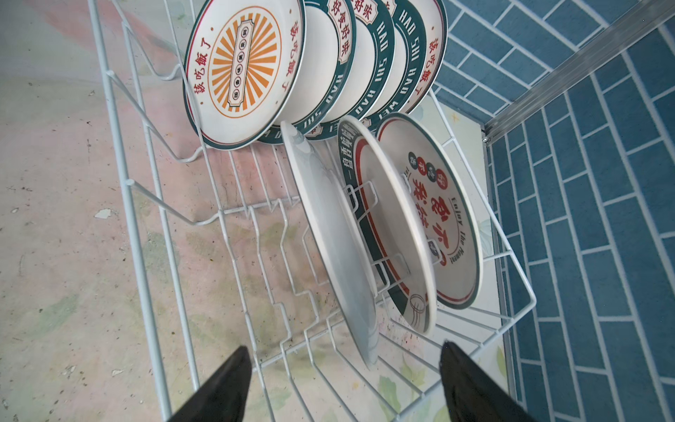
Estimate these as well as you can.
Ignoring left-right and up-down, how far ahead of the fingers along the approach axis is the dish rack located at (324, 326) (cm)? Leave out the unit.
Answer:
13.7
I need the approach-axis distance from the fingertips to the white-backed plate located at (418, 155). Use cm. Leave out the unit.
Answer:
14.7
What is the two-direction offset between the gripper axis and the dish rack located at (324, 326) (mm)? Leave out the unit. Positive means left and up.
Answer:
[+19, -142]
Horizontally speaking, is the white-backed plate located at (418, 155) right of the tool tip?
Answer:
Yes
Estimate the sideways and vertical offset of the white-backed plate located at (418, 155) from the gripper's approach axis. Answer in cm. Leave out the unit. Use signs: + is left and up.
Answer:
[-6.9, +4.1]
